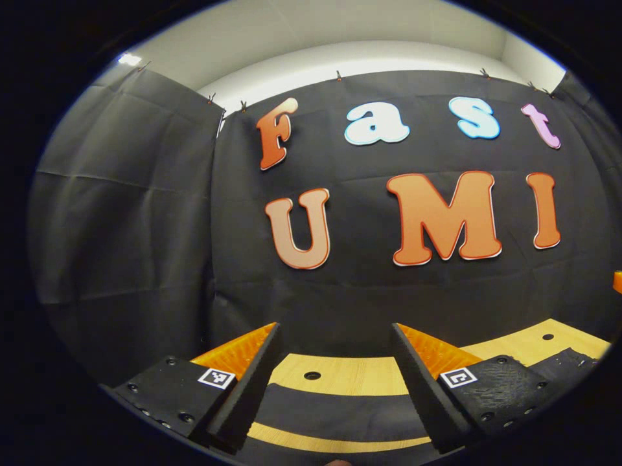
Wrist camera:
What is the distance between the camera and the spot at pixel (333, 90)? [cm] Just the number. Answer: 89.8
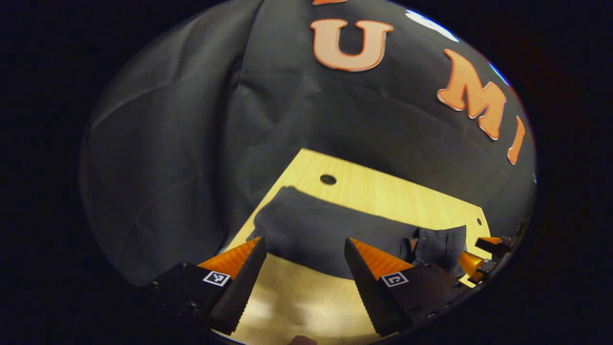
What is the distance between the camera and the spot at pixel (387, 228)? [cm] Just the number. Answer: 32.6
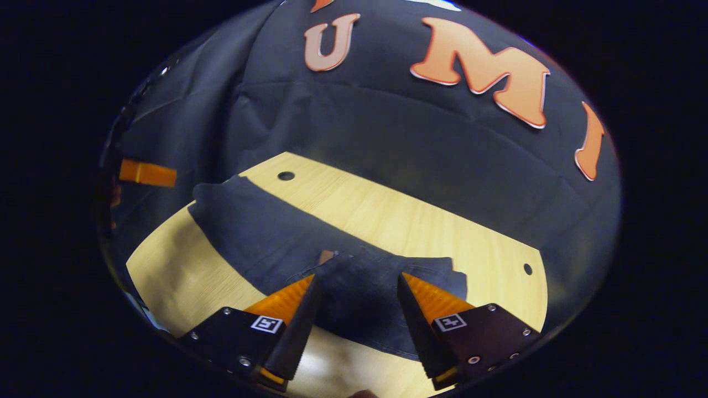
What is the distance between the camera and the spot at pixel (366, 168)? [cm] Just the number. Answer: 52.6
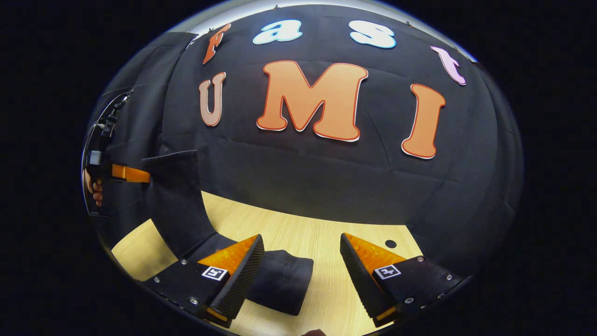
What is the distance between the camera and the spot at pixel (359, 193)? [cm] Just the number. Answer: 51.6
